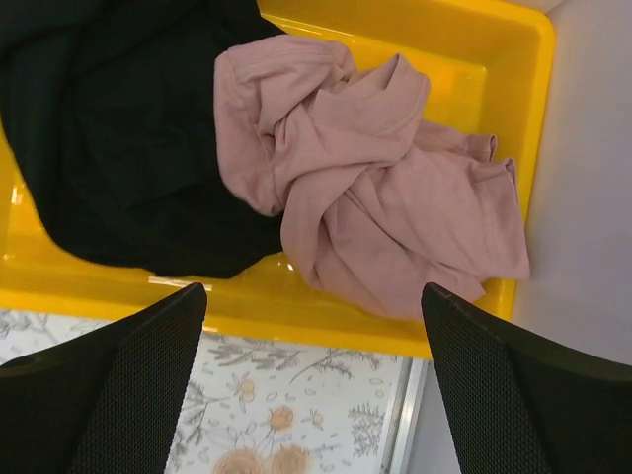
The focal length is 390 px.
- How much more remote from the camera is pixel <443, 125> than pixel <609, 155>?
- about 4.0 in
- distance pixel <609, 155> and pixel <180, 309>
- about 9.2 in
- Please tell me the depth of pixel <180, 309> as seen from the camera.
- about 4.8 in
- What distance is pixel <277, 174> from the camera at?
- about 9.4 in
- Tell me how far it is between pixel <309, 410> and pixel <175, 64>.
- about 10.6 in
